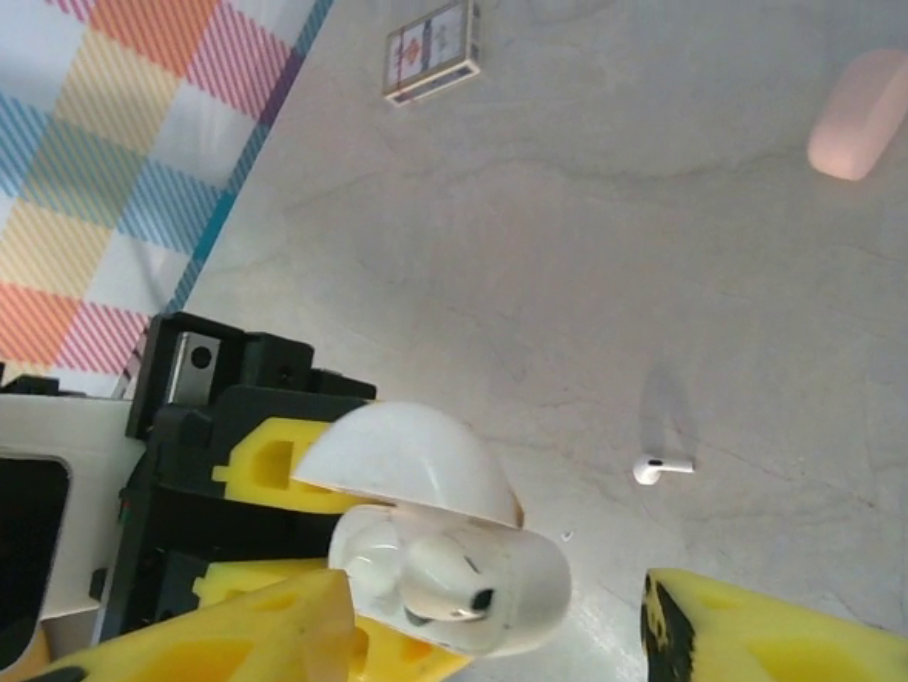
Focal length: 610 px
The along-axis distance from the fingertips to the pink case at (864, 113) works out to 0.232m.
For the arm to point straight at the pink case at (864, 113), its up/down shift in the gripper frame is 0.057m up.
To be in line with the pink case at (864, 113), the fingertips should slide 0.170m to the right.
